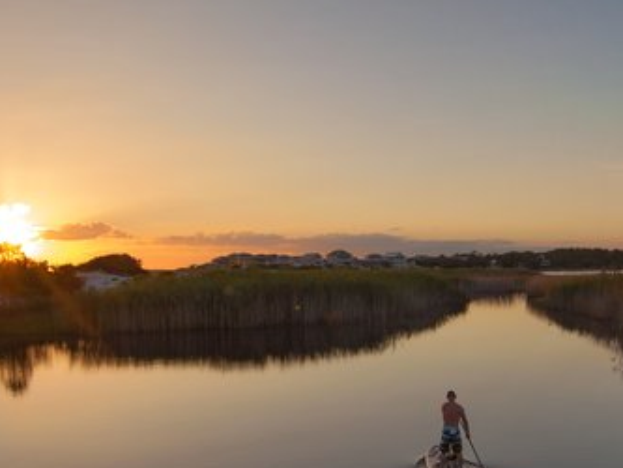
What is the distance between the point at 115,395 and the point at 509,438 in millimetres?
11368

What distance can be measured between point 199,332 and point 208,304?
1.68 m

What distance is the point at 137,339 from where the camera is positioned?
3581 centimetres

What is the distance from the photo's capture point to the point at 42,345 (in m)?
35.2

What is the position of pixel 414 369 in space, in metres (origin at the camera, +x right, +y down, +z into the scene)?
(3.36, 4.40, 24.15)

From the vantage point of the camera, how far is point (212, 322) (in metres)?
38.9

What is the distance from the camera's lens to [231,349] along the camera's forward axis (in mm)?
31154

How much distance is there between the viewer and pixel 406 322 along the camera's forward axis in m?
43.5

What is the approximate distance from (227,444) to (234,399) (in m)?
4.98

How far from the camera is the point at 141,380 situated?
23.3m

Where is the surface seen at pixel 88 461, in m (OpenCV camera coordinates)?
(-3.82, 4.03, 13.61)

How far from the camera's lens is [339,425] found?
15745 millimetres

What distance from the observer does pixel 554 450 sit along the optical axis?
12.6 meters

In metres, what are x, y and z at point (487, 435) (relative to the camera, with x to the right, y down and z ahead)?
(3.35, 3.82, 14.03)

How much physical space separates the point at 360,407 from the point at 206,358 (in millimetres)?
11674

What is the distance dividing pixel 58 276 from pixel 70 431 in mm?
34217

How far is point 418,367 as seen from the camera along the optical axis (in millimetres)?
24575
